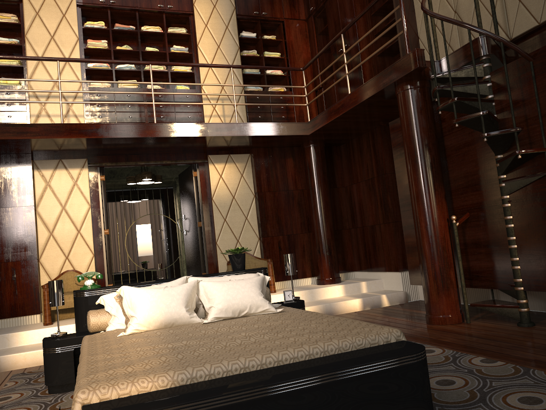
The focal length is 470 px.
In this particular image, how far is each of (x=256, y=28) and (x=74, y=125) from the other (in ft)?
10.7

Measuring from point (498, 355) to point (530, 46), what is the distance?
286 centimetres

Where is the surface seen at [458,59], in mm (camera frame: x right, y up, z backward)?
(1619, 1266, -4121)

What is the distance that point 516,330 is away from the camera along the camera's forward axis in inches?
142

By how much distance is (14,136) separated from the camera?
15.8ft

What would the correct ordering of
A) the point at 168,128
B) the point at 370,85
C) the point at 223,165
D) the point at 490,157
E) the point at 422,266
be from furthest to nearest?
the point at 223,165 → the point at 168,128 → the point at 370,85 → the point at 422,266 → the point at 490,157

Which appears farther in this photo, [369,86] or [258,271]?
[369,86]

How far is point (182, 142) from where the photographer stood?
18.8ft

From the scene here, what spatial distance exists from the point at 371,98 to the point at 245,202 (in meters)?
2.37

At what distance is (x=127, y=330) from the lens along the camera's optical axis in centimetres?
292

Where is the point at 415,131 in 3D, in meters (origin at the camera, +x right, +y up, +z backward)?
(1.29, 0.67, -4.29)

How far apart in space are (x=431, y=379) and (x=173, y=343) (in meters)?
1.43

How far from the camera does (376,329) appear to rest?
226 centimetres

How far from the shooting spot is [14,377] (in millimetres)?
3833

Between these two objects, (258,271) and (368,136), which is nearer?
(258,271)

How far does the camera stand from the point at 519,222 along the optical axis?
3.73 metres

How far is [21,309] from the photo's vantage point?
522cm

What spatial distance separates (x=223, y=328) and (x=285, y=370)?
34.1 inches

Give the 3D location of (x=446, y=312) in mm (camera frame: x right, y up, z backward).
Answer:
(1509, -932, -4123)

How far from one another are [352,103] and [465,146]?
51.3 inches

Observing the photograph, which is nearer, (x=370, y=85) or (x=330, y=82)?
(x=370, y=85)

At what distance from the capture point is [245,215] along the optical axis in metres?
6.38

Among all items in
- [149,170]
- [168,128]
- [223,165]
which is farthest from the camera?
[149,170]
